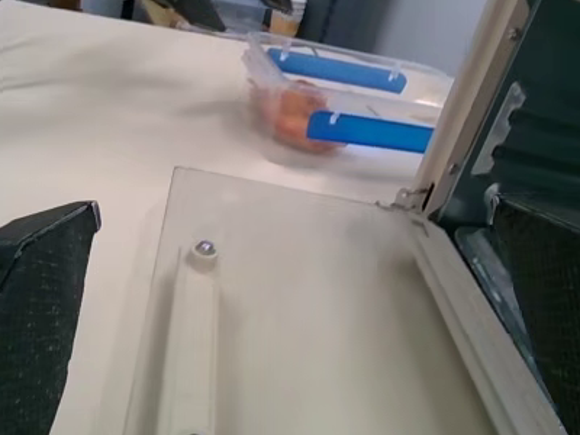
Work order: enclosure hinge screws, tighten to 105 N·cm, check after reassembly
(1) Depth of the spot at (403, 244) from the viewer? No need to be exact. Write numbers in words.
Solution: Thirty-seven centimetres
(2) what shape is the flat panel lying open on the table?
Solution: It looks rectangular.
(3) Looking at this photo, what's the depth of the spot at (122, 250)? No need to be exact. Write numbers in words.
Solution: Thirty centimetres
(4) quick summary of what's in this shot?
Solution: A pale hinged metal panel lies open on a white table between dark gripper fingers, with a clear plastic tub with blue clips behind it.
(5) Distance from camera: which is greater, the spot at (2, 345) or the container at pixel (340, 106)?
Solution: The container at pixel (340, 106)
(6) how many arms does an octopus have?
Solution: An octopus has eight arms.
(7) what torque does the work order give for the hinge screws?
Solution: The work order says 105 N·cm.
